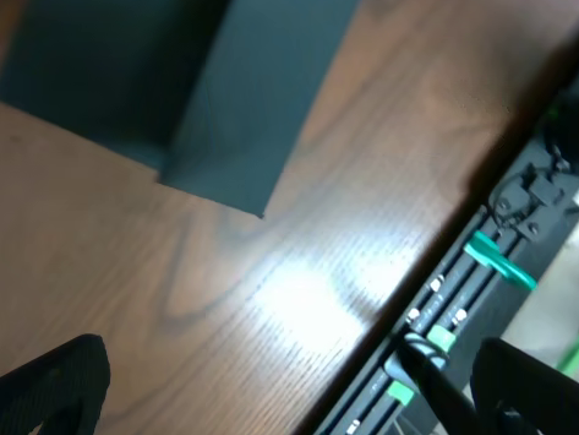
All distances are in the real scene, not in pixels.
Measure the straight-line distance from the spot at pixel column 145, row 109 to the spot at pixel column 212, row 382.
25.1 cm
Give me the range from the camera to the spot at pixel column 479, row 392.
9.1 cm
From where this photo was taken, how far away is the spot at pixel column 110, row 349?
34.9 cm
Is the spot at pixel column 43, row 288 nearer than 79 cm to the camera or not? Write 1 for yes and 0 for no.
1
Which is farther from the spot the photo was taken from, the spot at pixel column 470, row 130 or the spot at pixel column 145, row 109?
the spot at pixel column 470, row 130
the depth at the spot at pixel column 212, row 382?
36.7 cm
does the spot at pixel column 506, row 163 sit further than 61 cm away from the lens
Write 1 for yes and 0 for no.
0
